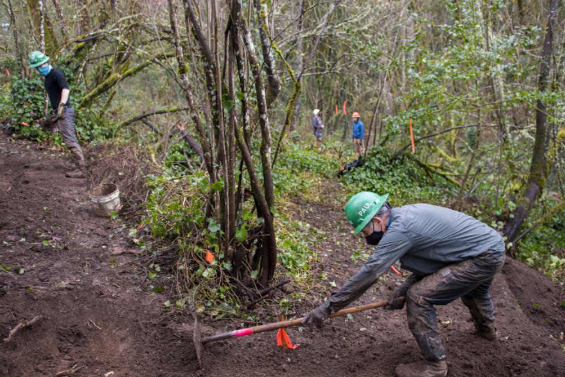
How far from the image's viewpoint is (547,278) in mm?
5137

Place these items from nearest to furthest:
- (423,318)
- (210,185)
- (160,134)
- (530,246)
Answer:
(423,318)
(210,185)
(530,246)
(160,134)

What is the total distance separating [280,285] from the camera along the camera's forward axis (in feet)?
12.0

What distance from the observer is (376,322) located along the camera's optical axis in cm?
374

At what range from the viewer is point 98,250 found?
13.5 ft

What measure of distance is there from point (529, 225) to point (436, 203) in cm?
194

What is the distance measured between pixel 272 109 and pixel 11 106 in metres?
5.09

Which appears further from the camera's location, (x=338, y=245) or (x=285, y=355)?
(x=338, y=245)

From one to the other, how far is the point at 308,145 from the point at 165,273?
24.1 feet

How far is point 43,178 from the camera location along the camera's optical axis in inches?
221

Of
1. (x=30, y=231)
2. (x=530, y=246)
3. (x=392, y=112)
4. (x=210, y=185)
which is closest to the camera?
(x=210, y=185)

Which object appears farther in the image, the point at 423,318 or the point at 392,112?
the point at 392,112

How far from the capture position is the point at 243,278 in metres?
3.72

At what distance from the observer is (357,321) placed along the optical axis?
146 inches

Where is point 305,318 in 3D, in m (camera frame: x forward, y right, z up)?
(2.85, 0.18, -0.99)

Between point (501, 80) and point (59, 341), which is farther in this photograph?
point (501, 80)

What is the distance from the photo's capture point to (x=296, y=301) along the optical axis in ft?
12.6

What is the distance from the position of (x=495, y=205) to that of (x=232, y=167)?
5.52 metres

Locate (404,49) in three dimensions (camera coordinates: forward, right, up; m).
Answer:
(7.21, 2.37, 2.67)

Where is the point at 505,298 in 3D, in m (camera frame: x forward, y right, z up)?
(4.31, 2.64, -1.30)

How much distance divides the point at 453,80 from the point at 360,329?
222 inches

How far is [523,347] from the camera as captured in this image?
10.2 feet

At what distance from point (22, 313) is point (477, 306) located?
3643 millimetres
